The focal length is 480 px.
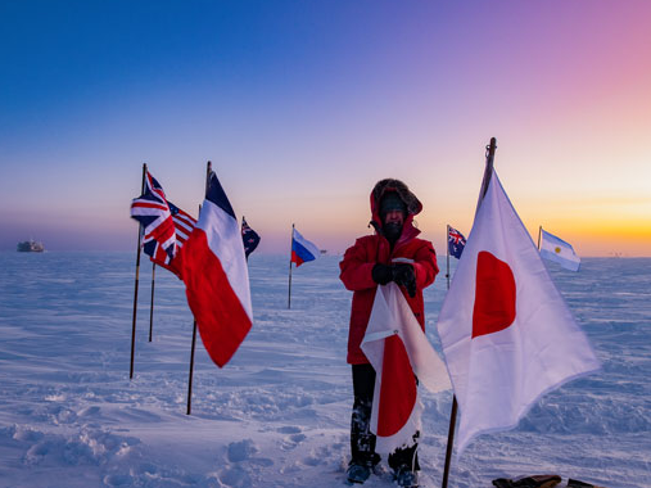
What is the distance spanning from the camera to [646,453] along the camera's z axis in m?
4.55

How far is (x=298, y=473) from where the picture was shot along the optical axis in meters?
3.76

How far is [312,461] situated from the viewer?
3.98 metres

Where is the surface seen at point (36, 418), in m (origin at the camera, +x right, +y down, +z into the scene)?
(-3.03, 1.83, 4.85)

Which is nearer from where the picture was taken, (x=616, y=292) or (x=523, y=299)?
(x=523, y=299)

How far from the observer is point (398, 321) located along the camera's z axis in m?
3.45

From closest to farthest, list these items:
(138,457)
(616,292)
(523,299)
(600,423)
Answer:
(523,299) < (138,457) < (600,423) < (616,292)

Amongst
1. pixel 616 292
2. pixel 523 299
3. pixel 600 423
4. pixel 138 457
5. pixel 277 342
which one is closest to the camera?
pixel 523 299

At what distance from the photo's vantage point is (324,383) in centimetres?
716

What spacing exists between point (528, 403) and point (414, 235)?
1.37 metres

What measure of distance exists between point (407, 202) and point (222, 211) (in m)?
1.98

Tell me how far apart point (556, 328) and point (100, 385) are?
5.80 m

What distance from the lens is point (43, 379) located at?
21.6ft

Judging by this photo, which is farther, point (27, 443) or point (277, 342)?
point (277, 342)

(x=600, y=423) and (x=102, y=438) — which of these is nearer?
(x=102, y=438)

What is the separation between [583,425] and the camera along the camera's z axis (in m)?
5.40

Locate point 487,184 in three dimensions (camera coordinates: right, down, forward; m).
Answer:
(1.12, -0.41, 3.35)

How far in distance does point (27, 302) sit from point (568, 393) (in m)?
16.8

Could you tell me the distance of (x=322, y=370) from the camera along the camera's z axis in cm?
799

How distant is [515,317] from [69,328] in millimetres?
10944

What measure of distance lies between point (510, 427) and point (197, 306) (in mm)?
2772

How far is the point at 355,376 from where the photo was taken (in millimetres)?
3634

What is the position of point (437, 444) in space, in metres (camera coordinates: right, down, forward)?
(1.11, 2.00, 4.68)
